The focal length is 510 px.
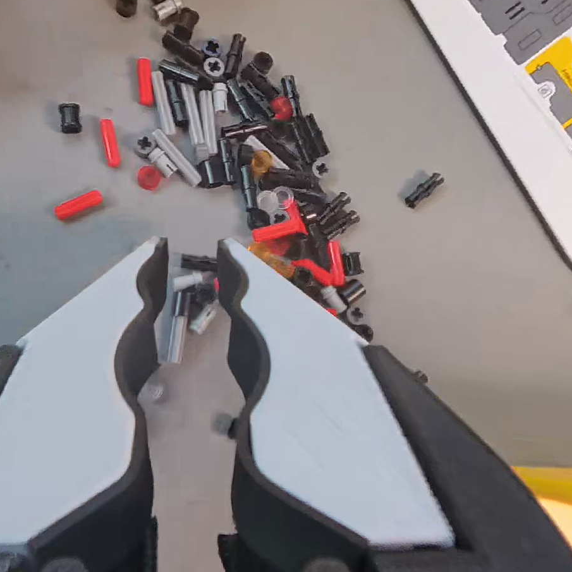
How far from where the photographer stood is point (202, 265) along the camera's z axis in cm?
17.1

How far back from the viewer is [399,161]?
0.679ft

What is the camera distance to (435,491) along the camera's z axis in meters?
0.07

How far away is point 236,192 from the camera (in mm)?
182

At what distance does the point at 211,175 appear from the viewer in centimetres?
17.3

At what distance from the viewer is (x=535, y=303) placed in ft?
0.72

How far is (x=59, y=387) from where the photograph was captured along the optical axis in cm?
7.9

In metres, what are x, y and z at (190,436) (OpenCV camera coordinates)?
(-0.034, 0.050, 0.165)

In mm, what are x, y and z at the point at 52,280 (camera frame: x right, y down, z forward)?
(-78, -2, 156)

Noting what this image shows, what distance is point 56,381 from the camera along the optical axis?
8.0cm

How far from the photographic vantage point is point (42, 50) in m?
0.16
